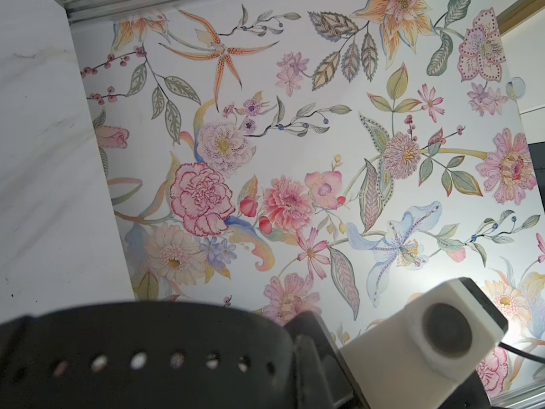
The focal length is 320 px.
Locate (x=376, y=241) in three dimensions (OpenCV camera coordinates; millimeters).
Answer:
(241, 79, 725)

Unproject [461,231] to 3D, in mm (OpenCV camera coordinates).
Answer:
(449, 59, 724)

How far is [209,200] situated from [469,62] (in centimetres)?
68.6

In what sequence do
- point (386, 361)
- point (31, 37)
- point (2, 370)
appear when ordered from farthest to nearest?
point (31, 37) → point (386, 361) → point (2, 370)

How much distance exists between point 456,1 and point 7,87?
0.891m

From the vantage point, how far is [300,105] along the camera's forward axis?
0.710 meters

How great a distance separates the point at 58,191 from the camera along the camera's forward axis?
49.4cm

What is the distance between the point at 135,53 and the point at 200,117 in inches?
7.44

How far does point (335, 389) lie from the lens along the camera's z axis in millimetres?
153

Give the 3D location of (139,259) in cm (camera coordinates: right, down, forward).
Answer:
(-27.8, 10.4, 71.7)

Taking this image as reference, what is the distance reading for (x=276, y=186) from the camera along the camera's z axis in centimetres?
71.6

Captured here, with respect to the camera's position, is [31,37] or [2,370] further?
[31,37]

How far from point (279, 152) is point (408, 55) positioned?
0.379 meters

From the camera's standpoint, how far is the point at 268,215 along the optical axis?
0.718 metres

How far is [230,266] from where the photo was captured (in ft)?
2.366

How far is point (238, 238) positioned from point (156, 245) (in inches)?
6.84

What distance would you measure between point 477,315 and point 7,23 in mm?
623

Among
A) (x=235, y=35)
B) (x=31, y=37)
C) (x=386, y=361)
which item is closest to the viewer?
(x=386, y=361)

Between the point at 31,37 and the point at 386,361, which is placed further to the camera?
the point at 31,37

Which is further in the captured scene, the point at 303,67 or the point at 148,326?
the point at 303,67

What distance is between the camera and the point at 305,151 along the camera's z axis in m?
0.714

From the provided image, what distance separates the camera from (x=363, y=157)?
71.7cm

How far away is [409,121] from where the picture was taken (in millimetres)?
715
